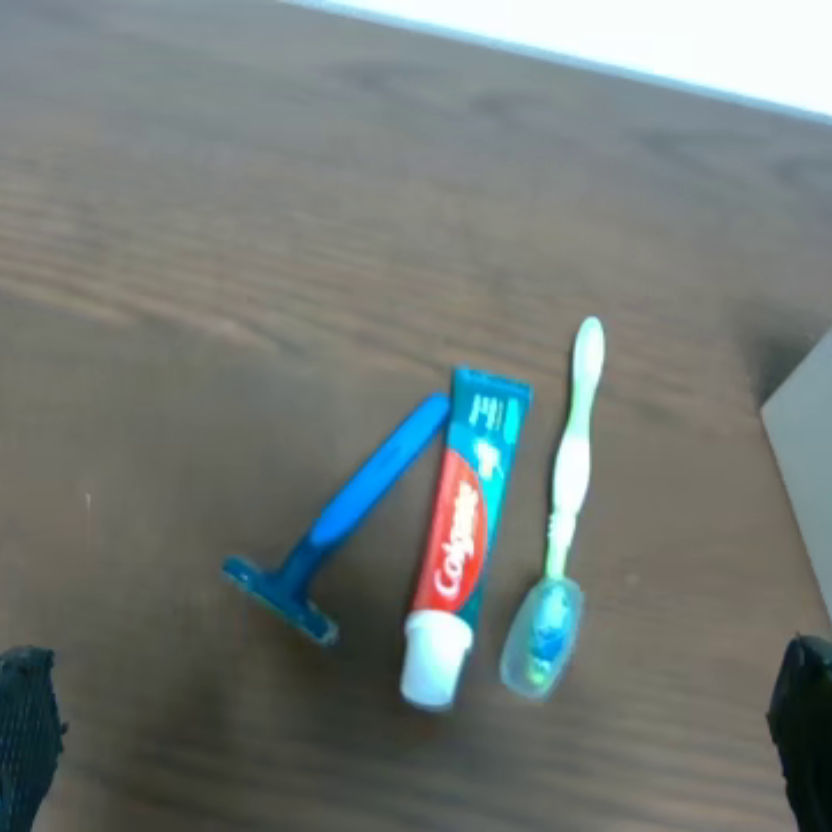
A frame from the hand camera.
If the arm picks up the toothpaste tube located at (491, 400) and sets it down on the blue ridged handle, is its sideways motion in the image leftward? yes
Is it false or true that the blue ridged handle lies on the side of the toothpaste tube opposite the left? false
